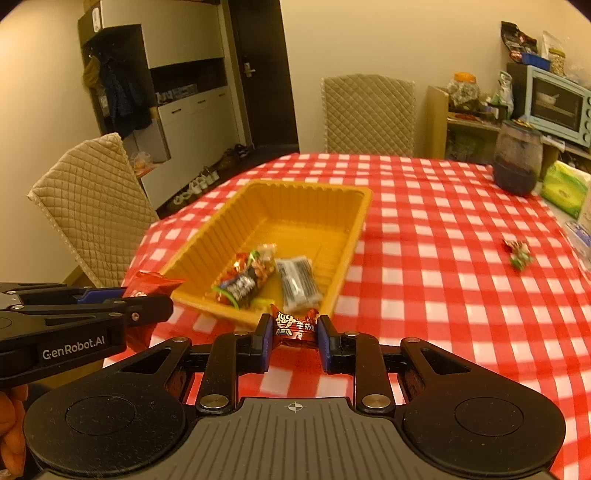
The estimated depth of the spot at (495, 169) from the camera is 0.501 metres.
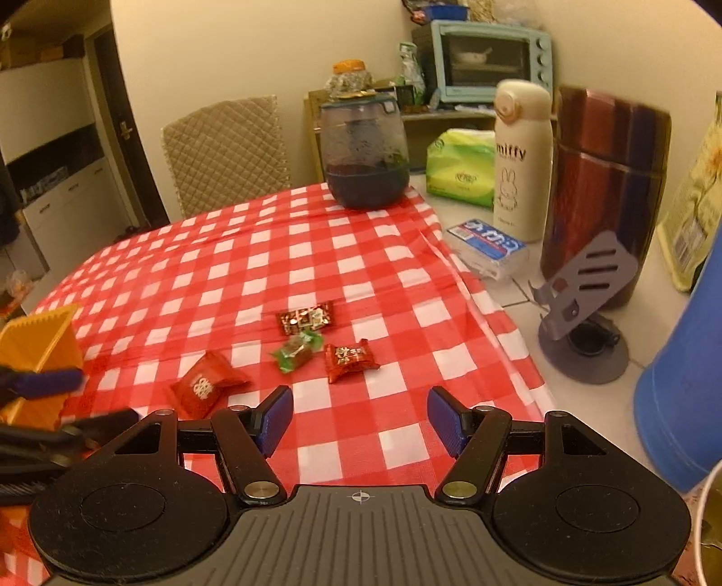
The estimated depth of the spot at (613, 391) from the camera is 0.199 metres.
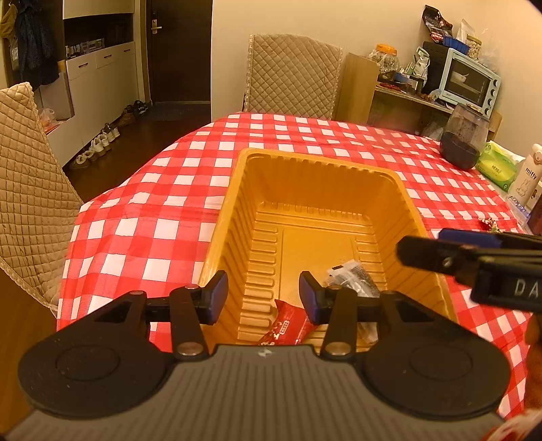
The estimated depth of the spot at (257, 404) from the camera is 0.041 metres.
